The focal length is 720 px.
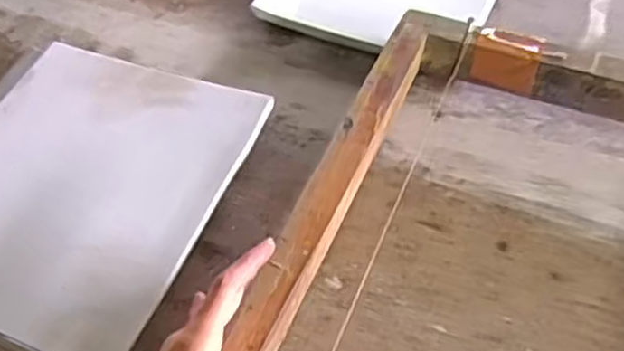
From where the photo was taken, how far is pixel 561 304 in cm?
52.7

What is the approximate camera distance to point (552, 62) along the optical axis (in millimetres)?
621

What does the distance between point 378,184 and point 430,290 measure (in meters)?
0.097

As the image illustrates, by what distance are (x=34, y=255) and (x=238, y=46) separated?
0.996 feet

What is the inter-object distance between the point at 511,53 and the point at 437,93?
0.212 feet

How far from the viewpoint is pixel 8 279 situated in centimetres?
47.1

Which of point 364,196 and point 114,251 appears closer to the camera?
point 114,251

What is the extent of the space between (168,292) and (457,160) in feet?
0.860

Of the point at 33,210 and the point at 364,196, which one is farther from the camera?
the point at 364,196

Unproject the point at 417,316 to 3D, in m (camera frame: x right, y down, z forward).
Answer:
(0.067, 0.096, 0.515)

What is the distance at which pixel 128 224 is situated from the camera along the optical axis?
50.8 cm

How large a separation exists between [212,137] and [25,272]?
0.588ft

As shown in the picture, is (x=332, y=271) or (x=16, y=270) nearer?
(x=16, y=270)

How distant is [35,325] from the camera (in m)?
0.448

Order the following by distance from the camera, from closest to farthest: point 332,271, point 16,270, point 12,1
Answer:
point 16,270, point 332,271, point 12,1

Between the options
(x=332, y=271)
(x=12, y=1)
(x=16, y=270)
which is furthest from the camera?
(x=12, y=1)

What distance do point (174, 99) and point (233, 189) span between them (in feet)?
0.322

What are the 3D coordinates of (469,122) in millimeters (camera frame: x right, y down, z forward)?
(124, -43, 641)

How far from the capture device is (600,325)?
0.519 metres

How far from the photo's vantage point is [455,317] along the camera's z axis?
517mm

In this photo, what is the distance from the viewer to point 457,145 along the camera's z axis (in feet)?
2.044

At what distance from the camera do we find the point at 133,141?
1.848ft

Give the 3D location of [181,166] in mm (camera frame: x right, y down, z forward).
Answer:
(-102, -7, 544)
